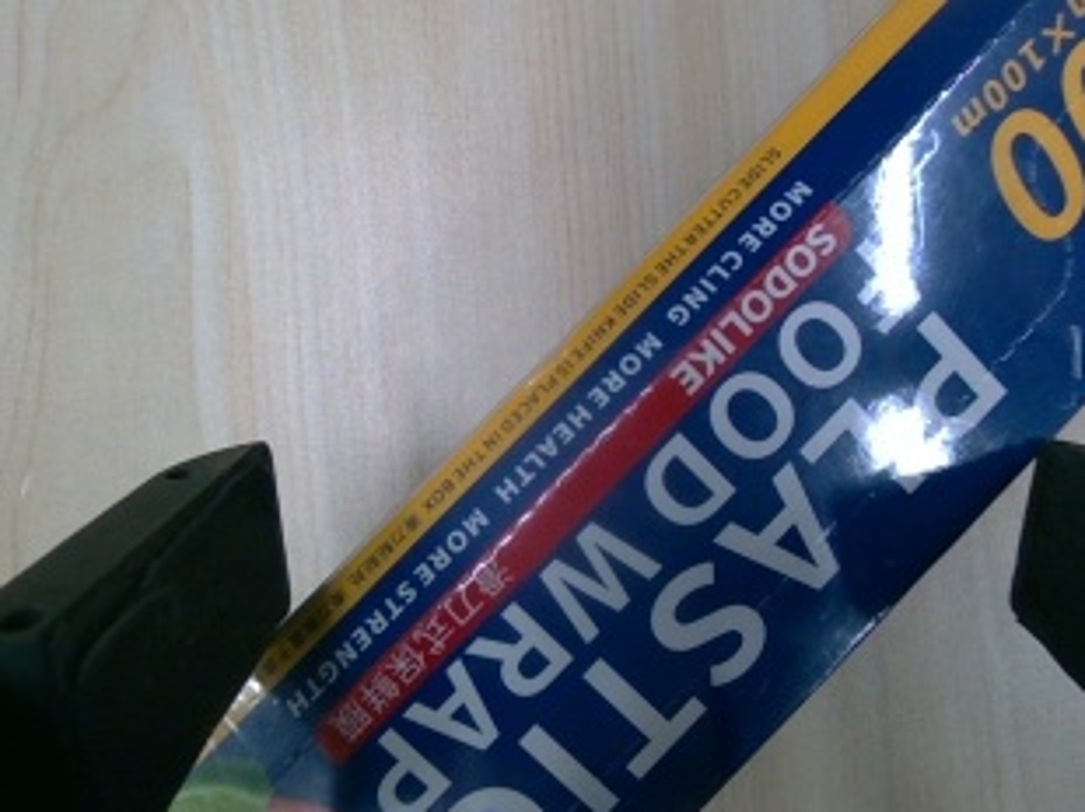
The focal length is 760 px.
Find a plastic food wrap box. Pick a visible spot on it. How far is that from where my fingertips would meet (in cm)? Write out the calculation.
Where the fingertips would meet: at (639, 470), depth ≈ 11.4 cm
Plastic food wrap box: at (684, 516), depth ≈ 8.8 cm
Ahead = object depth - fingertip depth = 8.8 - 11.4 = -2.6 cm
Right of the fingertips ≈ 0.3 cm
Down from the fingertips ≈ 0.4 cm
Straight-line distance = √(ahead² + right² + down²) = √((-2.6)² + 0.3² + 0.4²) = 2.6 cm
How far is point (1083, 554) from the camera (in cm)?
7.8
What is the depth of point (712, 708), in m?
0.089
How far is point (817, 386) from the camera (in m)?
0.089
